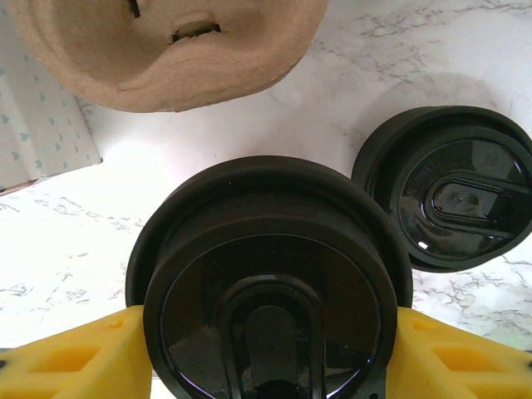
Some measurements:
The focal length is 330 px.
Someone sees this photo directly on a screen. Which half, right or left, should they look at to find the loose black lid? right
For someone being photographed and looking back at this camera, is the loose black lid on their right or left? left
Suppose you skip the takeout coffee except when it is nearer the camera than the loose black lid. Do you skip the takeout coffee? no
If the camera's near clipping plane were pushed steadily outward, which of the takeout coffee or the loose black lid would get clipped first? the takeout coffee
